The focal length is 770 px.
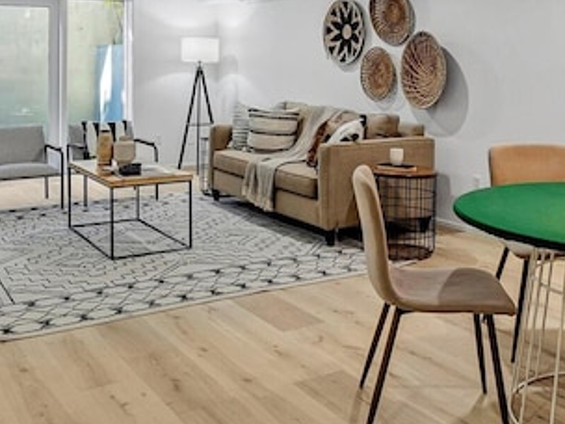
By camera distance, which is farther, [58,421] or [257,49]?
[257,49]

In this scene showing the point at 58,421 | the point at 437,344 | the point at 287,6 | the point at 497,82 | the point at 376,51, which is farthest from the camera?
the point at 287,6

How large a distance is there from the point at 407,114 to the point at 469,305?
3.96 metres

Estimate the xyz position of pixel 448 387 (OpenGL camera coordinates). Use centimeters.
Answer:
(65, -69, -298)

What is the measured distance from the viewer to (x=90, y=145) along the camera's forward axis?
6.38 m

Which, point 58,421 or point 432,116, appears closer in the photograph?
point 58,421

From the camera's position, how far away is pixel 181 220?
19.8ft

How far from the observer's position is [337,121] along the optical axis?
6.34 m

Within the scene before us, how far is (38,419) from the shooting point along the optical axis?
2666 millimetres

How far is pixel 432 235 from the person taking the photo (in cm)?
561

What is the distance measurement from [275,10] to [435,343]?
210 inches

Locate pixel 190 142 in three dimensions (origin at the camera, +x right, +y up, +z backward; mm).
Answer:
(-1103, 832, -9215)

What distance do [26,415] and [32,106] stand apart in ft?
20.0

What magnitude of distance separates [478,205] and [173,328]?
5.43 feet

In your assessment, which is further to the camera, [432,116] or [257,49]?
[257,49]

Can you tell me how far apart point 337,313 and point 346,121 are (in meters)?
2.66

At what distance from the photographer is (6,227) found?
5675mm

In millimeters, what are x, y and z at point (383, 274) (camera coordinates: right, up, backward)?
(328, -202, -2474)

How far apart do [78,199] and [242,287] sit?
10.0ft

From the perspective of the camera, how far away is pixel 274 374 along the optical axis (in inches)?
122

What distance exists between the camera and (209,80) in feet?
30.4

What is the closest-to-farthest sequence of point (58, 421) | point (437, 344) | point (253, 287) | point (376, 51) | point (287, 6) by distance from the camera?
point (58, 421) < point (437, 344) < point (253, 287) < point (376, 51) < point (287, 6)

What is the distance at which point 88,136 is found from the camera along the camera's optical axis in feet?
21.0
